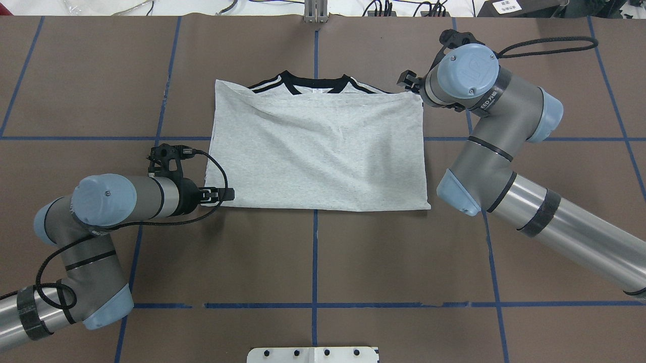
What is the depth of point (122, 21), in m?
1.03
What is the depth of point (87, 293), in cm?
54.9
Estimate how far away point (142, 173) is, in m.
0.86
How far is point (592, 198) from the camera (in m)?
0.85
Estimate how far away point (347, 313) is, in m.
0.75
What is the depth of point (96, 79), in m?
0.95
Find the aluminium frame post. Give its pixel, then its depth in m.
(315, 11), 0.991 m
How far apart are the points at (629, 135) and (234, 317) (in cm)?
106.7
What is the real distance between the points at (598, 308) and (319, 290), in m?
0.60
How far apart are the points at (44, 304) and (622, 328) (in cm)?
108.5
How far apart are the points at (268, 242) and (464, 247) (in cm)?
44.5
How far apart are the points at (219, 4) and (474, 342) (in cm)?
123.8
